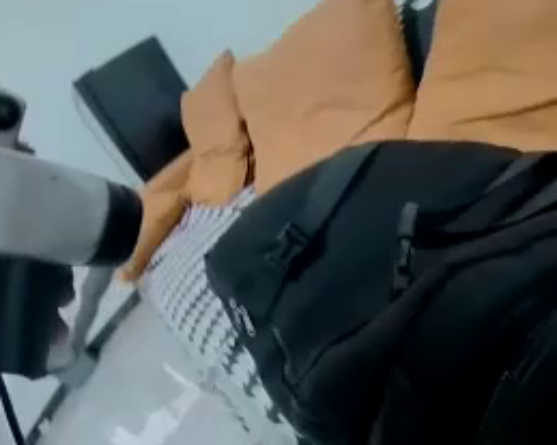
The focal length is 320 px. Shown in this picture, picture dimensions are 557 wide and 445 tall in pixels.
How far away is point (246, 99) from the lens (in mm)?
861

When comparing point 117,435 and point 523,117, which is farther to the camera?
point 117,435

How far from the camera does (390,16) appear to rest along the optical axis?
50.2cm

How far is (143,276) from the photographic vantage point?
3.558 feet

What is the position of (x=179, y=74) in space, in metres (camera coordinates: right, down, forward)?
(-0.466, -0.678, 1.555)

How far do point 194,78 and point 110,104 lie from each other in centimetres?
36.2

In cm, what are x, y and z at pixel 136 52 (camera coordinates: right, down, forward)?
(-64.2, -75.1, 146.0)

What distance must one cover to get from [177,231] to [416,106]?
0.892 meters

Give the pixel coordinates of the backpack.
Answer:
(429, 280)

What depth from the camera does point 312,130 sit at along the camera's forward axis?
648 millimetres

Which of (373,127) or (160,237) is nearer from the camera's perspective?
(373,127)

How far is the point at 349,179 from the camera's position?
34.0 centimetres

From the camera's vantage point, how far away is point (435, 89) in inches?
16.66

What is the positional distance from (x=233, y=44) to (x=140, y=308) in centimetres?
158.2

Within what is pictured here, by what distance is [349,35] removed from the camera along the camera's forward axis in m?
0.532

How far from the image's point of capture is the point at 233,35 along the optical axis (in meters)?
1.068

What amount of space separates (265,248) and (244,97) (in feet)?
2.115
